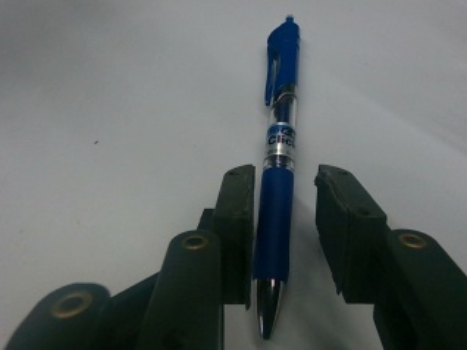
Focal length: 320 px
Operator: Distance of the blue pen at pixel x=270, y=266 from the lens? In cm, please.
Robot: 9.7 centimeters
